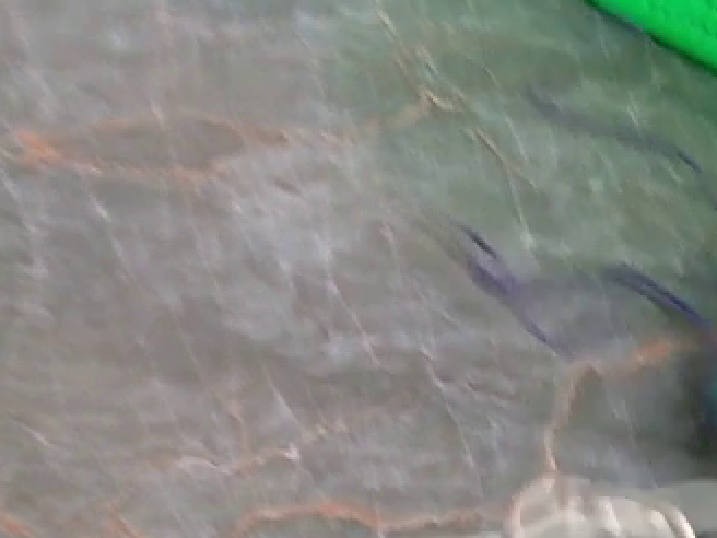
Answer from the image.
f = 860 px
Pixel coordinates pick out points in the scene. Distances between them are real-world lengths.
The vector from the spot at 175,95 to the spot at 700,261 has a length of 18.9 centimetres.
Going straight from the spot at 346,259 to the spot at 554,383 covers 7.4 centimetres.
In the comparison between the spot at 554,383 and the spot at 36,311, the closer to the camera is the spot at 36,311.
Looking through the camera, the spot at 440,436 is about 23.5 centimetres away.
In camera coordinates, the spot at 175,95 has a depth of 23.0 centimetres.
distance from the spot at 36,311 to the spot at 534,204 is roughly 16.1 centimetres
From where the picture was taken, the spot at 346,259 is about 24.0 centimetres away.
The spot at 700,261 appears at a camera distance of 31.4 centimetres.
